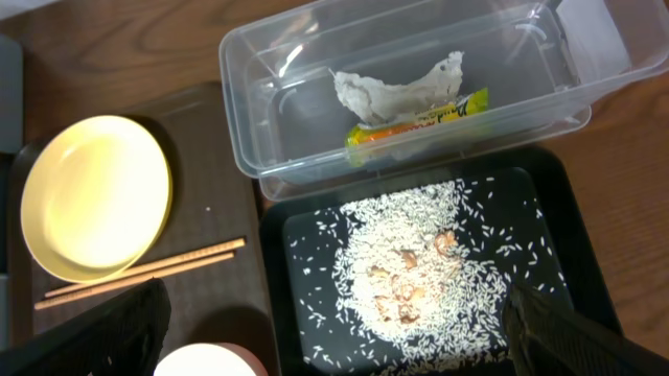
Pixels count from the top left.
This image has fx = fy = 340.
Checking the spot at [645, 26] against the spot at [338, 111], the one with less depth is the spot at [645, 26].
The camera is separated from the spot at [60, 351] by 5.9 cm.
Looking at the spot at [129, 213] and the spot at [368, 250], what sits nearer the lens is the spot at [368, 250].
